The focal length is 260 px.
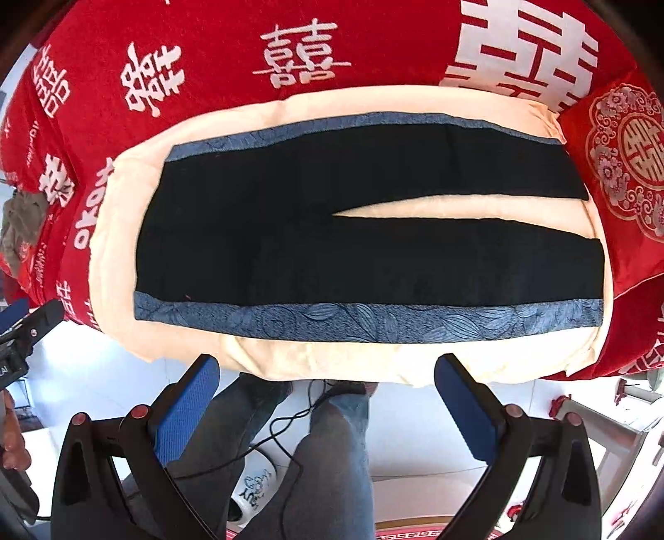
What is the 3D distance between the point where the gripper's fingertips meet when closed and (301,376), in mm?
275

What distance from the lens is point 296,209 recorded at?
338 mm

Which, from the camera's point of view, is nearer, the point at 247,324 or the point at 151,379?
the point at 247,324

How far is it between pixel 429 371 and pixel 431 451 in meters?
0.62

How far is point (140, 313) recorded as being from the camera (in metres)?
0.36

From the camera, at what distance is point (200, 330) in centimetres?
37.4

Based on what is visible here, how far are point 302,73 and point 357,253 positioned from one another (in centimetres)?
36.0

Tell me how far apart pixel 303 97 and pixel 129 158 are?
1.596ft

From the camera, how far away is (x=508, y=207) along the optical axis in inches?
11.55

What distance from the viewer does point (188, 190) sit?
15.19 inches

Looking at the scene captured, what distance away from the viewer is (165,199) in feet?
1.27

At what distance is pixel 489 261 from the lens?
0.903ft

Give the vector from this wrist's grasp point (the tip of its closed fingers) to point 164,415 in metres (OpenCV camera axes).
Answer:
(-0.058, 0.010, -0.062)

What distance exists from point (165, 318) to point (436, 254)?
410 millimetres

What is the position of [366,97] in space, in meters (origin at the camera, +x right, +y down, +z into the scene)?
(0.073, -0.335, 0.370)

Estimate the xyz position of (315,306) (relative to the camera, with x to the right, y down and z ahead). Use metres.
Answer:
(-0.014, 0.029, 0.320)

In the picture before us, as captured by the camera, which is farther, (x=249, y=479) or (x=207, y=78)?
(x=249, y=479)

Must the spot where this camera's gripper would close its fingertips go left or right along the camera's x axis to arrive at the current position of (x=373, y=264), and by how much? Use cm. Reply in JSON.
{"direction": "right", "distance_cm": 5.5}

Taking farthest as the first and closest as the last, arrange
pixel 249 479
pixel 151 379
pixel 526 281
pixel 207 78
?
pixel 151 379, pixel 249 479, pixel 207 78, pixel 526 281

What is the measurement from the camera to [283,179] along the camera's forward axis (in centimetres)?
35.9

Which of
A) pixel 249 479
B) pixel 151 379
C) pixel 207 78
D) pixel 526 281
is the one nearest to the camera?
pixel 526 281

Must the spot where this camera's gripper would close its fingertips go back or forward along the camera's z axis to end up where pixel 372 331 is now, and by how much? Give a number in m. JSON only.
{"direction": "forward", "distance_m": 0.175}

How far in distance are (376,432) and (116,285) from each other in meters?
0.84

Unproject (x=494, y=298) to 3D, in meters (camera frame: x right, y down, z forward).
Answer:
(0.210, 0.019, 0.271)

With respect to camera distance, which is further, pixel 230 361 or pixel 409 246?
pixel 230 361

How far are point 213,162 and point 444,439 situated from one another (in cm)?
101.1

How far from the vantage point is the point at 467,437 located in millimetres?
72
